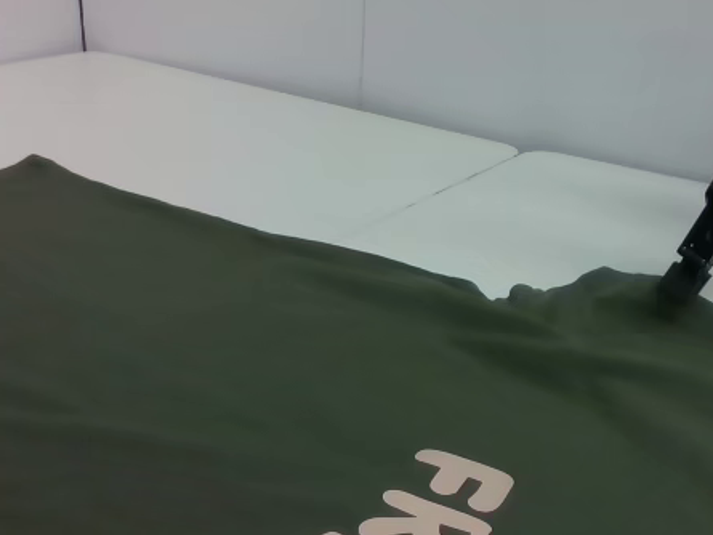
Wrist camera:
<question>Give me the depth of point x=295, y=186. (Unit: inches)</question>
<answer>30.4in</answer>
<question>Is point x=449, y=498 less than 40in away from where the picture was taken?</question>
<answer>yes</answer>
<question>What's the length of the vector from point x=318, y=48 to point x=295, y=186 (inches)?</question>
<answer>11.5in</answer>
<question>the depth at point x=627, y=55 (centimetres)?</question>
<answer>84.9cm</answer>
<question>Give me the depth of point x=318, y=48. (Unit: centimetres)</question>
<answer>101.6cm</answer>
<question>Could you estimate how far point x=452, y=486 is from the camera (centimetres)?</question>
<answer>40.9cm</answer>
